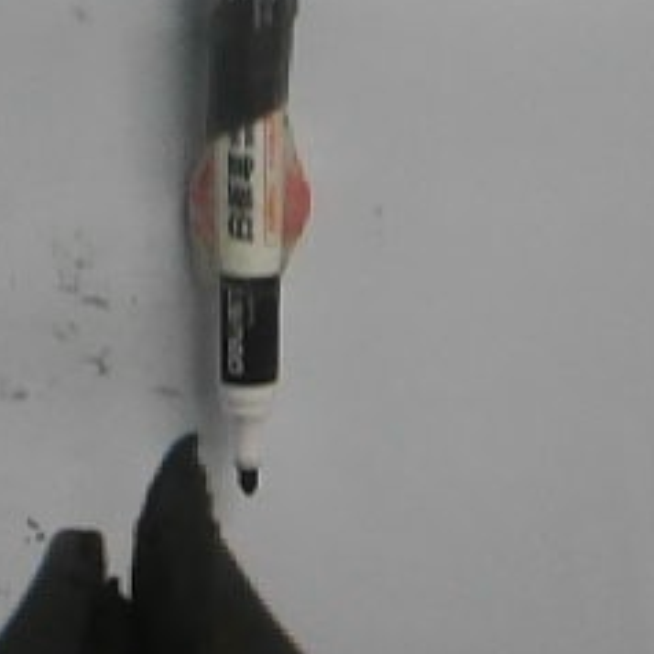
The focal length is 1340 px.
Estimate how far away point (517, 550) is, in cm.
36.1
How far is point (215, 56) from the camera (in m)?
0.30
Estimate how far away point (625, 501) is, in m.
0.36
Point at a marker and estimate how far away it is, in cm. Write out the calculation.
Location: (259, 207)
Edge pixels: (196, 212), (306, 212)
Apparent span = 306 - 196 = 110 px
Real span: about 2.7 cm
Distance from the camera = focal length * real span / apparent span = 1340 * 2.7 / 110 = 32.9 cm
